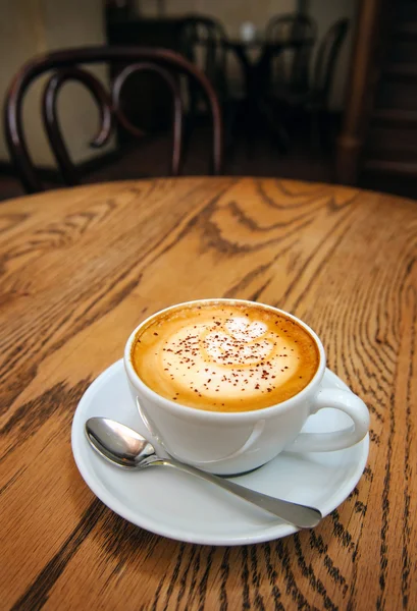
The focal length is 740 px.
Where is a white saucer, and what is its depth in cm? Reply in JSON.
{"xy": [200, 497], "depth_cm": 36.0}
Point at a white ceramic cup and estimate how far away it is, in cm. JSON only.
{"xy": [245, 428], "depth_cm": 34.7}
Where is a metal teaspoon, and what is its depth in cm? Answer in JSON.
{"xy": [147, 456], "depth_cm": 37.8}
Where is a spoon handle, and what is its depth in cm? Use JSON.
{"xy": [256, 497], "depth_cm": 35.0}
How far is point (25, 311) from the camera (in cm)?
52.4
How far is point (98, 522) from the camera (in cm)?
35.7
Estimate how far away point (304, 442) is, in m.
0.377
